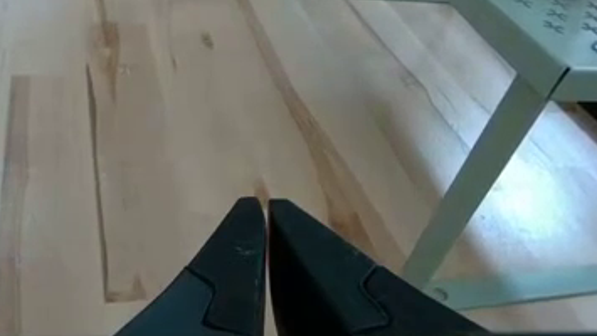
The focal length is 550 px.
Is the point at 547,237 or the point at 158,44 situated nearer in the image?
the point at 547,237

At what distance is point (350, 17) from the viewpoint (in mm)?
454

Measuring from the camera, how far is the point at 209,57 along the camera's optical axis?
1.182ft

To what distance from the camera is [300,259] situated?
3.20 inches

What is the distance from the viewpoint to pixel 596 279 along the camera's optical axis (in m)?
0.311

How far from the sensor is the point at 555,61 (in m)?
0.169

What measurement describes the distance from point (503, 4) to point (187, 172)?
167 millimetres

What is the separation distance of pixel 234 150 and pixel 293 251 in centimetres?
22.3

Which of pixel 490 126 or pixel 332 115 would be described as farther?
pixel 332 115

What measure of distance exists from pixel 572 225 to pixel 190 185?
22.1cm

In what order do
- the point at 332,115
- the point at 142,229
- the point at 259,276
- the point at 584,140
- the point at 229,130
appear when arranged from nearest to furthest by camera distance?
the point at 259,276
the point at 142,229
the point at 229,130
the point at 332,115
the point at 584,140

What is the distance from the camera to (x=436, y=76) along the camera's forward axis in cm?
42.1

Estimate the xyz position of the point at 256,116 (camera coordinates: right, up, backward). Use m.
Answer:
(-0.026, 0.031, -0.330)

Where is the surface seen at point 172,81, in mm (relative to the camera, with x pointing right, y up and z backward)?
(-79, 54, -332)

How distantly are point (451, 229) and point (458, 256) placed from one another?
0.245 ft

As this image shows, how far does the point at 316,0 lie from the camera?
46.2cm

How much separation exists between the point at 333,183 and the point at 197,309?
24.4 cm

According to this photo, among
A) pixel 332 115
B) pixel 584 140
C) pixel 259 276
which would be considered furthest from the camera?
pixel 584 140

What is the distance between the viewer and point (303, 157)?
315 mm

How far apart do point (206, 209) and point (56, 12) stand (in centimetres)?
19.4

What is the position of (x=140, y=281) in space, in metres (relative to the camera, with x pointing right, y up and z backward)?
(-0.068, -0.049, -0.230)

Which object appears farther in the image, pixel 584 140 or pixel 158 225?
pixel 584 140

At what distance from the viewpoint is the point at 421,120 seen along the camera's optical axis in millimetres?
373
